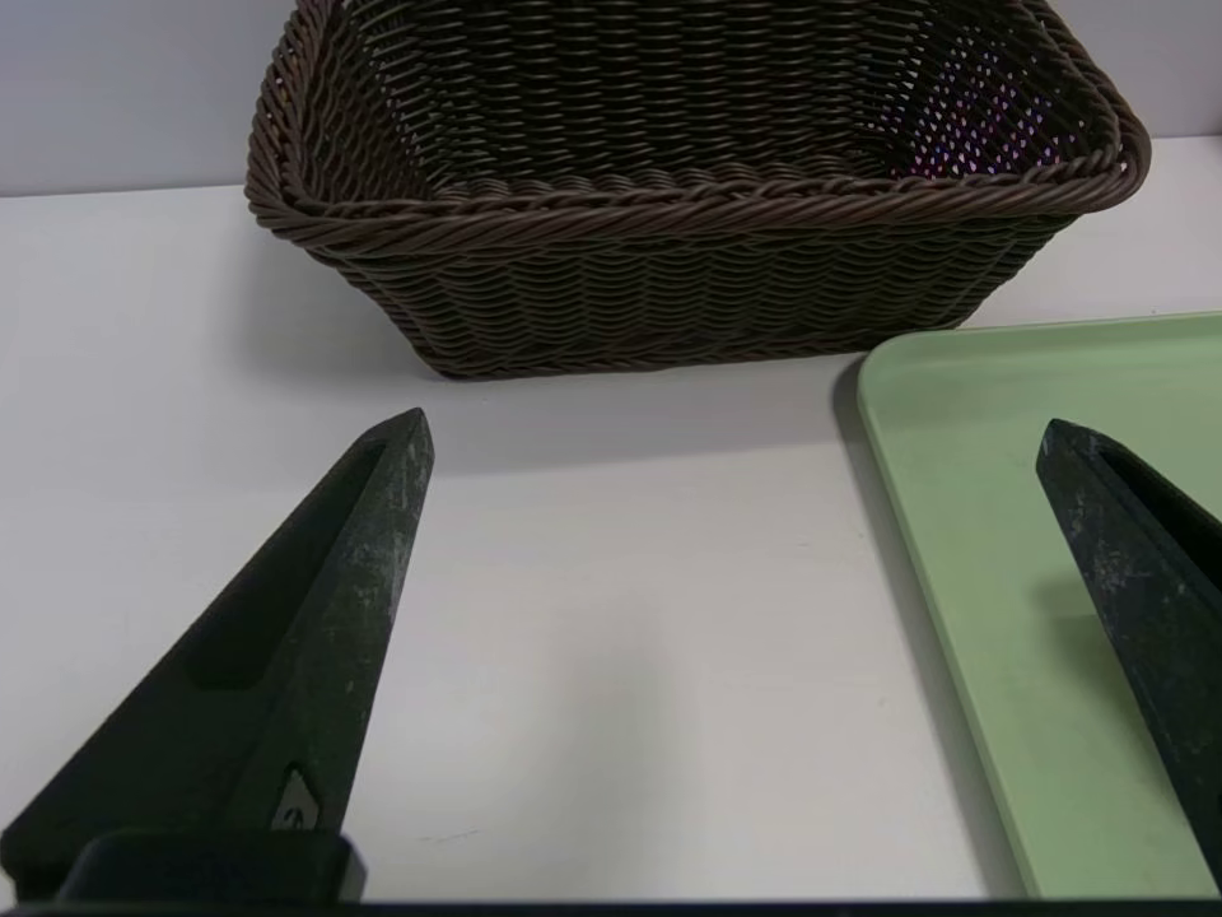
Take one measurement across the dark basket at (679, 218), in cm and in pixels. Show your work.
True span ≈ 28.0 cm
Edge pixels: (246, 188), (1134, 188)
Span in the image = 1134 - 246 = 888 px
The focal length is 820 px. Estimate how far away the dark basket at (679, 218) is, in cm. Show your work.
Distance = focal length · true span / span in the image = 820 · 28.0 / 888 = 25.9 cm
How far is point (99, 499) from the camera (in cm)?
30.0
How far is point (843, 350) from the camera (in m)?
0.351
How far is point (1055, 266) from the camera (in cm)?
39.3
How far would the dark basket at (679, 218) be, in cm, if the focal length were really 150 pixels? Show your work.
Distance = focal length · true span / span in the image = 150 · 28.0 / 888 = 4.7 cm
